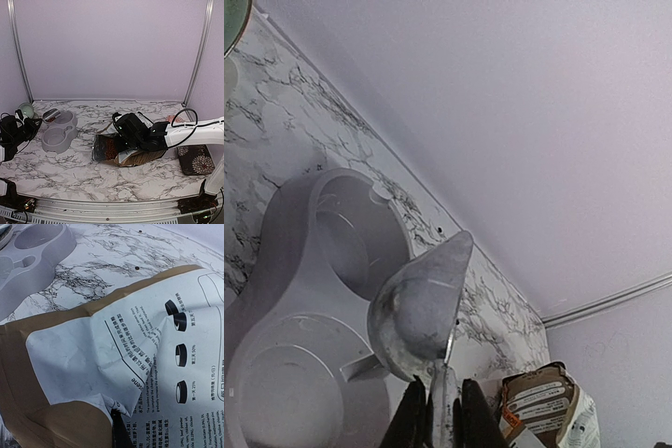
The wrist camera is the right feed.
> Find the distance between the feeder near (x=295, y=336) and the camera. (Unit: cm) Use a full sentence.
Along the camera's viewing axis, the feeder near (x=295, y=336) is 19.7 centimeters out.
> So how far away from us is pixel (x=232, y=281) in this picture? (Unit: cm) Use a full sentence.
Looking through the camera, pixel (x=232, y=281) is about 18.9 centimeters away.
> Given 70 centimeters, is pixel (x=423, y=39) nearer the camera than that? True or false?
True.
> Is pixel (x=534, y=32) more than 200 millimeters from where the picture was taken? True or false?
True.
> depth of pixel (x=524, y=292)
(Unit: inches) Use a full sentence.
The z-distance from the camera to pixel (x=524, y=292) is 34.4 inches.
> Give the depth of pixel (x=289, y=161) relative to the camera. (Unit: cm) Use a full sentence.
Pixel (x=289, y=161) sits 28.7 centimeters from the camera.
